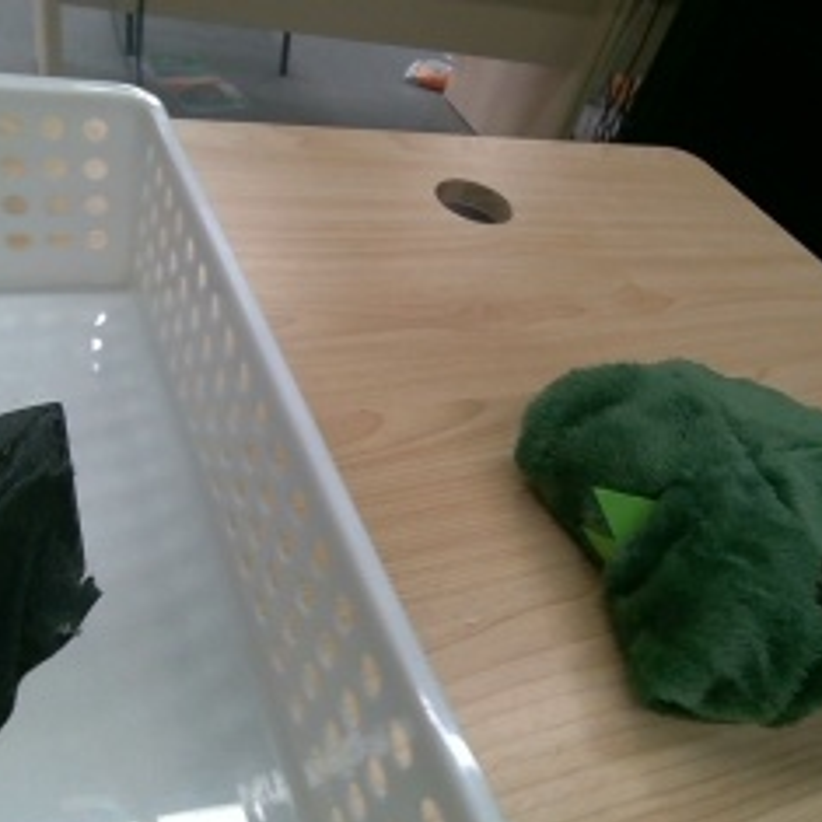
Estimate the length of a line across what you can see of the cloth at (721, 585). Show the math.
Real span ~ 12.8 cm
Endpoints: (659, 362), (759, 722)
Apparent span = sqrt((759 - 659)**2 + (722 - 362)**2) = 374 px
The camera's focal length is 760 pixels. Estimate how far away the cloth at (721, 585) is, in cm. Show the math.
Distance = focal length * real span / apparent span = 760 * 12.8 / 374 = 26.0 cm
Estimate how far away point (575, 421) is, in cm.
27.9
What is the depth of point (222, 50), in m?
2.118
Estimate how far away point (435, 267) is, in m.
0.400
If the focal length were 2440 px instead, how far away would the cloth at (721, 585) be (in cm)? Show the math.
Distance = focal length * real span / apparent span = 2440 * 12.8 / 374 = 83.5 cm
